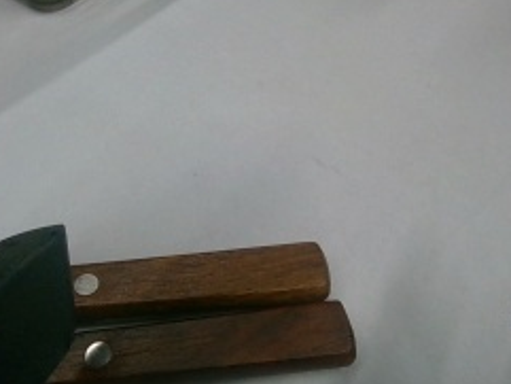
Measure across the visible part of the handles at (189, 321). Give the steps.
Actual span ~ 3.2 cm
Opposite edges: (183, 254), (196, 383)
Apparent span = sqrt((196 - 183)**2 + (383 - 254)**2) = 130 px
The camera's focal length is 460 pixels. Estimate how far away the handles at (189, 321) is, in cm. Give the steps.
Depth = focal length * actual span / apparent span = 460 * 3.2 / 130 = 11.3 cm
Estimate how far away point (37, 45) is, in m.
0.178
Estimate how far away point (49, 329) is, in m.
0.078
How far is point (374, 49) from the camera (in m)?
0.197
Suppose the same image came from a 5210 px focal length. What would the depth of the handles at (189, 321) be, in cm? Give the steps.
Depth = focal length * actual span / apparent span = 5210 * 3.2 / 130 = 128.2 cm
